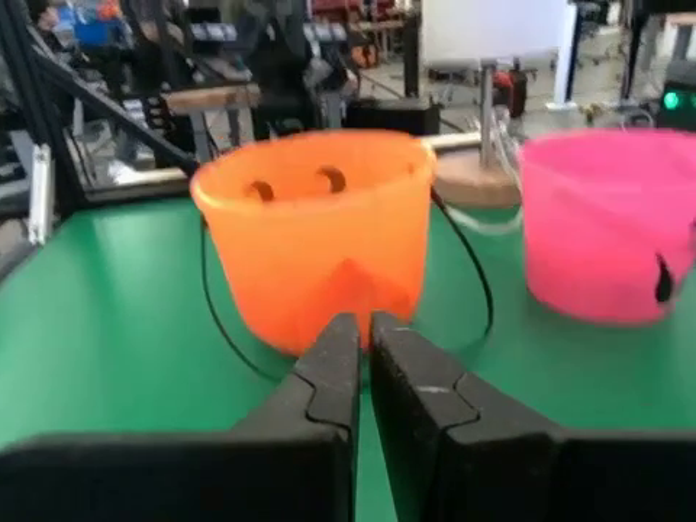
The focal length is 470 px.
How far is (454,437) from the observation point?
58 millimetres

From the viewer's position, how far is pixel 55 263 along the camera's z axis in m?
0.54

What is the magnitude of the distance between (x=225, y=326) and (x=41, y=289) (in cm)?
24.0

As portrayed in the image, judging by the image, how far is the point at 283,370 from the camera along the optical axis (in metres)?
0.35

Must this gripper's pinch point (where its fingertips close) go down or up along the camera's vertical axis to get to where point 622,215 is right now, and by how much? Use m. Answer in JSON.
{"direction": "up", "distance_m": 0.047}

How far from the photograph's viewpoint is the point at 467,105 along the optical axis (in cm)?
490.7

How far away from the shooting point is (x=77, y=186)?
692mm

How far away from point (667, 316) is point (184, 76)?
83.82 inches

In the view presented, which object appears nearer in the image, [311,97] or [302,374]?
[302,374]

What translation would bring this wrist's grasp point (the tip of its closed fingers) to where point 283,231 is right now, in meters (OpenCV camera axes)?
(-0.041, -0.035, 0.168)

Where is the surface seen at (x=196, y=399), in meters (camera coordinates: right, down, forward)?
(-0.109, 0.099, 0.330)

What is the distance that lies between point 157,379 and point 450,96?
200.17 inches

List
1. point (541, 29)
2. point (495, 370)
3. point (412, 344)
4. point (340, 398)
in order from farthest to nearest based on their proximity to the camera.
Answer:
1. point (541, 29)
2. point (495, 370)
3. point (412, 344)
4. point (340, 398)

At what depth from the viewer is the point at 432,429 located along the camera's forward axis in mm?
64

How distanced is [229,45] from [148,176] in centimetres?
36.8

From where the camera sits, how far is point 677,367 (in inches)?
13.09

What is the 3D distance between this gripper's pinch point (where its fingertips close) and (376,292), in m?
0.20

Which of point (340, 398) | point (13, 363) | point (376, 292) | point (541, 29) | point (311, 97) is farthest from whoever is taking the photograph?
point (311, 97)

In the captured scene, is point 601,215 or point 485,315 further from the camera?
point 485,315

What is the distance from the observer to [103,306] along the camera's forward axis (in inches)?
17.57

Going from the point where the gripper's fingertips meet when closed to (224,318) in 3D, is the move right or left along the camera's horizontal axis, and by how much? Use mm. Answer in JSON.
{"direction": "left", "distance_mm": 115}

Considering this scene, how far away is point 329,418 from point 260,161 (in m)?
0.37

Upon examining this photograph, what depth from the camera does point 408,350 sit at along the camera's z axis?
8.3 cm

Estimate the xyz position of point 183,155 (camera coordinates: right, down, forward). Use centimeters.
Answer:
(-25.1, -16.0, 69.7)

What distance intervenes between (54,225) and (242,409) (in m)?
0.52

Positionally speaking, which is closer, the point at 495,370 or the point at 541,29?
the point at 495,370

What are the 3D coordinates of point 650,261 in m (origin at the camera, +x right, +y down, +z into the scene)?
(0.206, 0.000, 0.336)
